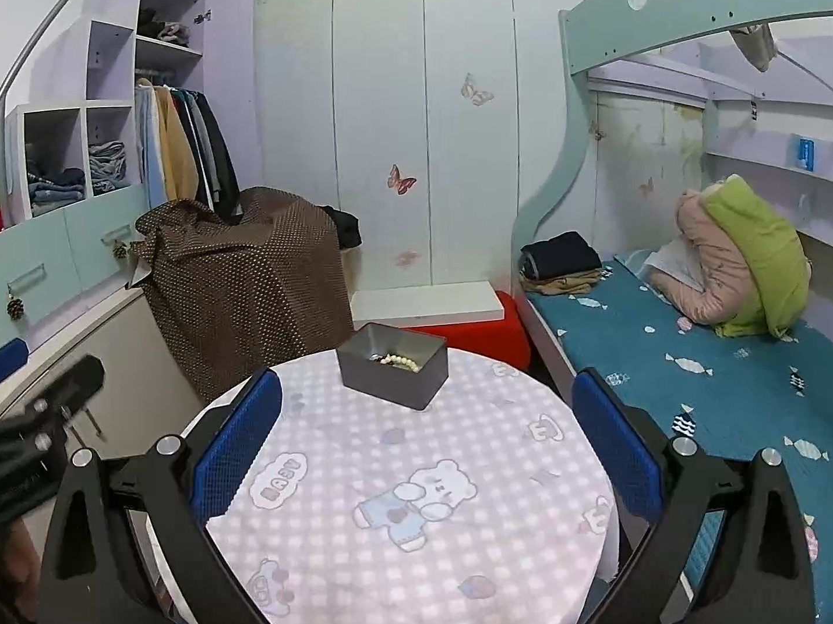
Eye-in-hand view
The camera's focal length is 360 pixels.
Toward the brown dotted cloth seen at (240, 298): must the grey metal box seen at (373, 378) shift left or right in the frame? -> left
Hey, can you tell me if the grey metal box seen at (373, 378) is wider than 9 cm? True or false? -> true
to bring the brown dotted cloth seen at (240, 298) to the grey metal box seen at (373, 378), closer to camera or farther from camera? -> closer
